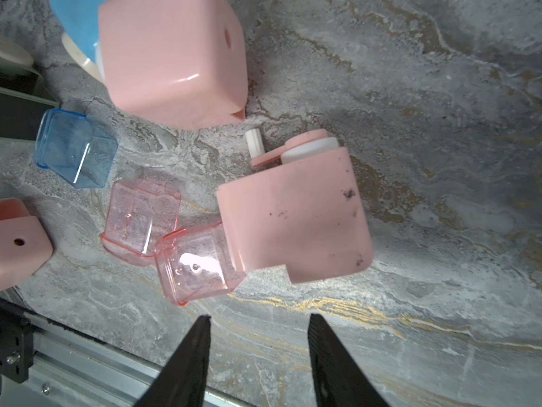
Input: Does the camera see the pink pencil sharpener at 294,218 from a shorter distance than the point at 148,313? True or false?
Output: true
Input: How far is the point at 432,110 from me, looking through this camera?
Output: The depth is 15.1 centimeters.
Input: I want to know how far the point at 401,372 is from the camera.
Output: I'd estimate 17.1 centimeters.
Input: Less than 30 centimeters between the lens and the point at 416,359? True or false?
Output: true
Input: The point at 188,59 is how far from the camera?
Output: It's roughly 10.4 centimeters from the lens.
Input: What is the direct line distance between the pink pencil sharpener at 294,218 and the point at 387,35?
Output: approx 13.2 centimeters
